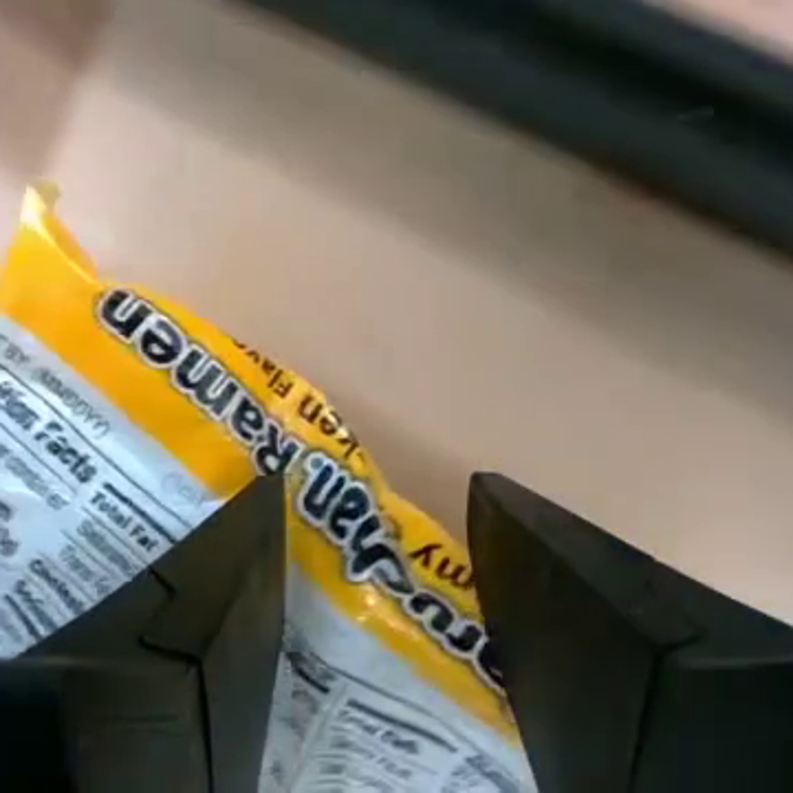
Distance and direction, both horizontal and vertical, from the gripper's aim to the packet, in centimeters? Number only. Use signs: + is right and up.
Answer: [-4.4, 1.1]
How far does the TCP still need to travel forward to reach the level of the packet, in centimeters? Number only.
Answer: 1.3
